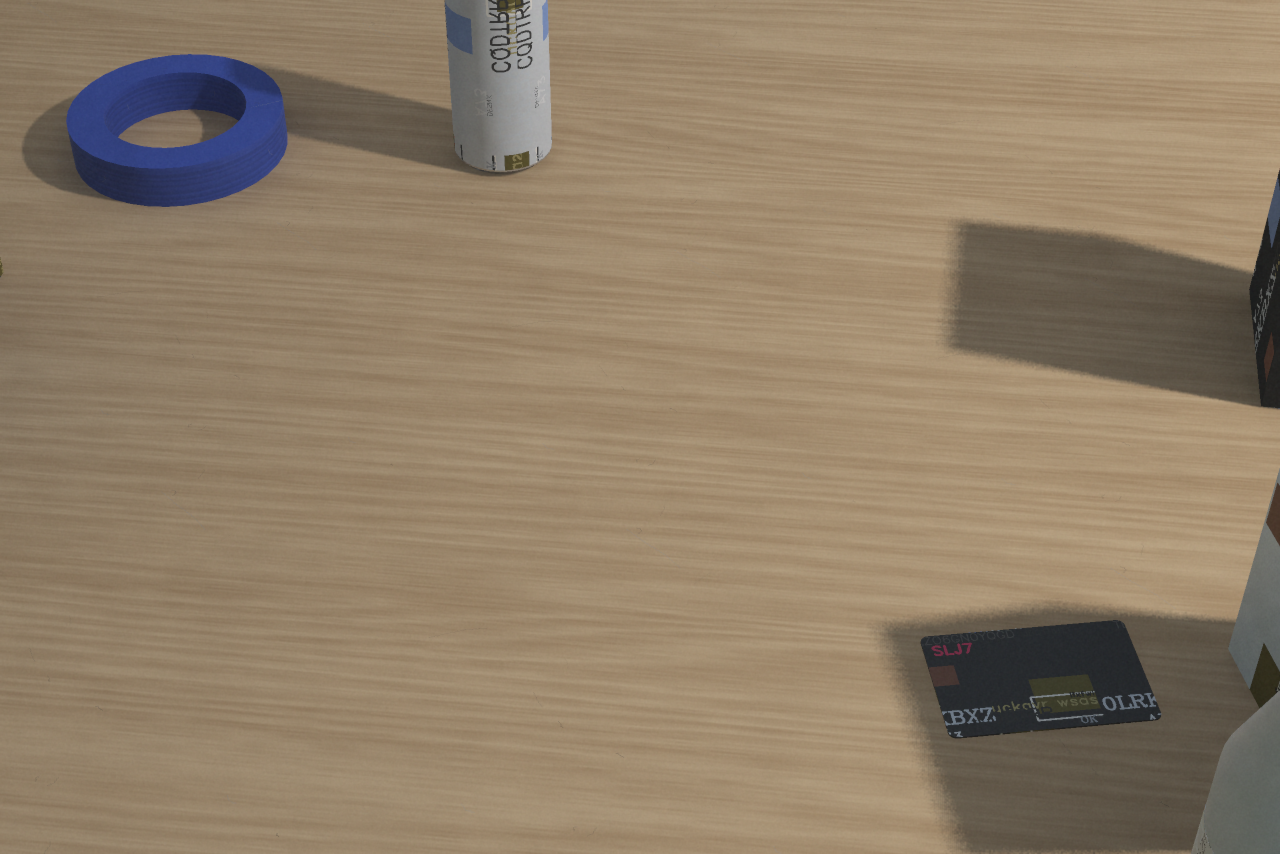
Quick one: depth of the card located at (1038,679)? Roughly is fine.

0.81 metres

How far away does the surface at (881,320) sit from the point where this was shot? Roughly is fine.

0.99 metres

Depth estimate for the surface at (961,531), please. Roughly is fine.

0.87 metres

Estimate depth: the surface at (483,82). Roughly is fine.

1.04 metres

is the surface at (1041,649) closer than 1.3 metres to the camera
True or false?

true

